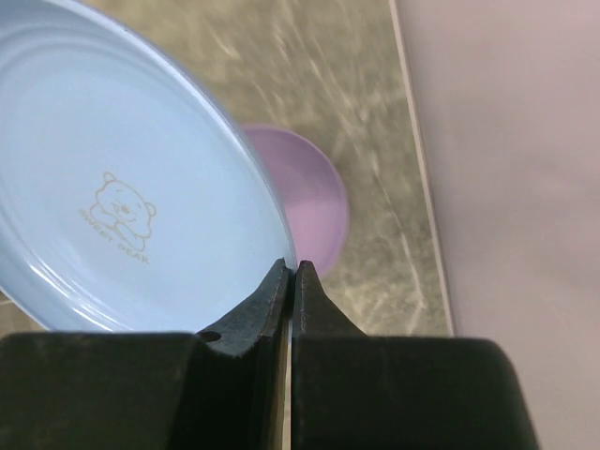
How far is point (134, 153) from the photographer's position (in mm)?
154

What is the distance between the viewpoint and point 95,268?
0.201m

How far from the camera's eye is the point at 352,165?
0.457m

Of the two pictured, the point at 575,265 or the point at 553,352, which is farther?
the point at 553,352

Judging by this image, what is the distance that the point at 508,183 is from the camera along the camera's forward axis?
371mm

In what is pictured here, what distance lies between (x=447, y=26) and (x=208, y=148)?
38.5cm

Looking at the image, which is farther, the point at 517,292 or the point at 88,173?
the point at 517,292

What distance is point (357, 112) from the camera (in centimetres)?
45.7

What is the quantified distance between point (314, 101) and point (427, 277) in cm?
26.5

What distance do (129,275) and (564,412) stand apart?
0.424 m

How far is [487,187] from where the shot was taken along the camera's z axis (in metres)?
0.405

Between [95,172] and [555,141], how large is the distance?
340 millimetres

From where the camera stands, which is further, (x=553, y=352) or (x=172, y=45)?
(x=172, y=45)

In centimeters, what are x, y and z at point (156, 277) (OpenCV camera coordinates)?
(-7.8, 2.8, 18.9)

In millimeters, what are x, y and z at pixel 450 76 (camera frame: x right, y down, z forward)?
(166, -170, 424)

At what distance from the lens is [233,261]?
6.44 inches

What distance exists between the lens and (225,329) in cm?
7.9
